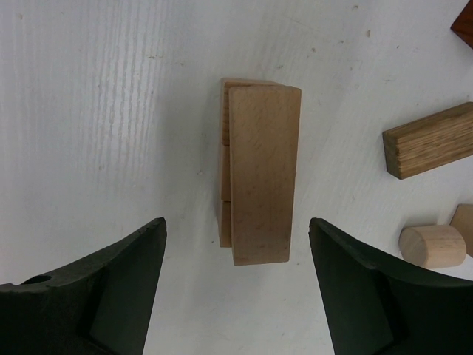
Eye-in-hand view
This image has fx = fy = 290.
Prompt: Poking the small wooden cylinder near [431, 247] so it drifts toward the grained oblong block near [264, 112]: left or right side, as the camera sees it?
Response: right

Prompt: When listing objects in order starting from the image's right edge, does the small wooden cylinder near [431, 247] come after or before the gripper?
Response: before

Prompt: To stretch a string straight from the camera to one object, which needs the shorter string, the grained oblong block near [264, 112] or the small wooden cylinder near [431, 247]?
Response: the grained oblong block

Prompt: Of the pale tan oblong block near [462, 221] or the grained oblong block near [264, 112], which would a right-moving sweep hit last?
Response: the pale tan oblong block

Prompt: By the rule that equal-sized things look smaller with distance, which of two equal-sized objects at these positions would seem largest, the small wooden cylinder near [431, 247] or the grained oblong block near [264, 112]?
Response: the grained oblong block

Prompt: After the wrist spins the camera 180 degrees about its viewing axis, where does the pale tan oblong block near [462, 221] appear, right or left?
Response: left

